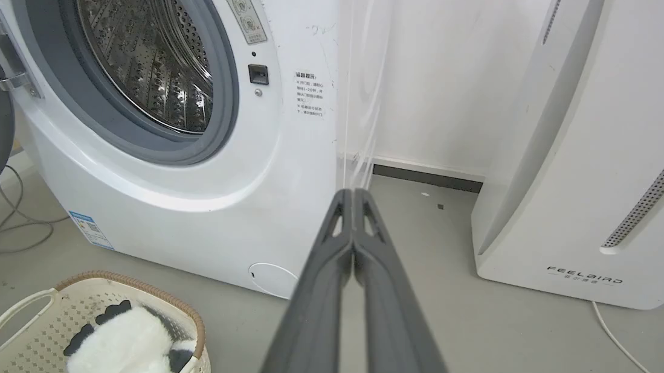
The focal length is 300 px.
the panda plush toy at (121,352) distance from lens - 44 cm
sensor-to-spot at pixel (451,190) distance - 93 cm
measured depth of the cream laundry basket at (144,288) - 50 cm
direct distance the panda plush toy at (121,352)–the spot at pixel (402,21) - 84 cm
the spot at pixel (623,355) z-depth - 53 cm
